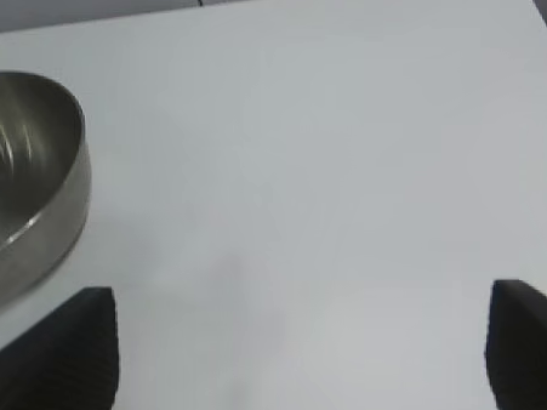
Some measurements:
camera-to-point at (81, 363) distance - 10.5 cm
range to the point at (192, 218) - 41.2 cm
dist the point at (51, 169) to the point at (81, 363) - 36.8 cm
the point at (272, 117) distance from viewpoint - 46.5 cm
